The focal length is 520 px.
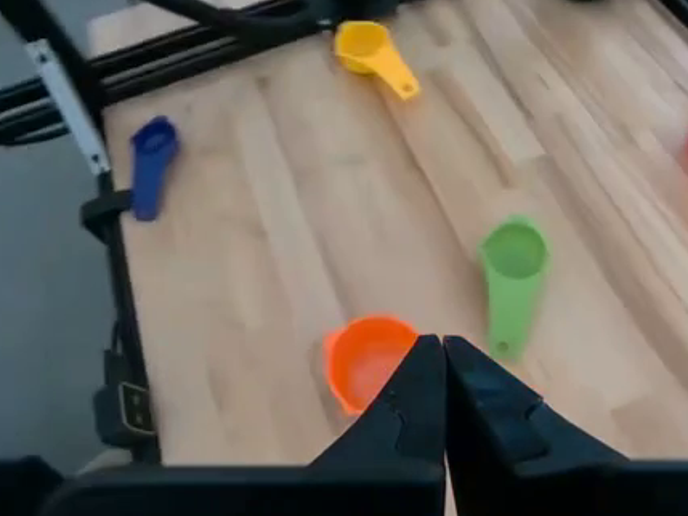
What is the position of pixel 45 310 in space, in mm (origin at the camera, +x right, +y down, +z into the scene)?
(-824, 146, 1534)

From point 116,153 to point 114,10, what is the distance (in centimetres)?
26.5

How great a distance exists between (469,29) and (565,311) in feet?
1.329

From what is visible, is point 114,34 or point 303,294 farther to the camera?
point 114,34

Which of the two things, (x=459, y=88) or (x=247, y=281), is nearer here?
(x=247, y=281)

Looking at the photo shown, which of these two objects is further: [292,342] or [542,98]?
[542,98]

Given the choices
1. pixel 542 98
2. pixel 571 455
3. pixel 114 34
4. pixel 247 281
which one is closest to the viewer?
pixel 571 455

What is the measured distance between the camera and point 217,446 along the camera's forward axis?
475mm

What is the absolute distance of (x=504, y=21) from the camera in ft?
2.202

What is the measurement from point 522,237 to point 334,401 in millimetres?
234

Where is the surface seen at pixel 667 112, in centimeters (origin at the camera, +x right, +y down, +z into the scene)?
(36.8, -16.6, 56.1)

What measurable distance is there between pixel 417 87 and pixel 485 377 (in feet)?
1.898

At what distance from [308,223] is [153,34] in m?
0.398

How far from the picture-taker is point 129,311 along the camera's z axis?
21.94 inches

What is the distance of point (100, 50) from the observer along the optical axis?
0.754 metres

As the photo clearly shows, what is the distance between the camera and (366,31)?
2.158 feet

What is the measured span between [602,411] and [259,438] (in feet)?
0.991

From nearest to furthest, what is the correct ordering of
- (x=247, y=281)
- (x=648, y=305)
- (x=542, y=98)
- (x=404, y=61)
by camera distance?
(x=648, y=305) → (x=247, y=281) → (x=542, y=98) → (x=404, y=61)

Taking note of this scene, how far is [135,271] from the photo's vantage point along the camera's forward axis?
57.9 centimetres

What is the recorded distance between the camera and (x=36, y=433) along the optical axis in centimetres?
136.3

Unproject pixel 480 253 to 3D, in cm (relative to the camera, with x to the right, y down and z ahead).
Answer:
(13.8, -0.4, 51.9)

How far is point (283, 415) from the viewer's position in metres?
0.478

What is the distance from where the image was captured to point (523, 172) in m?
0.557
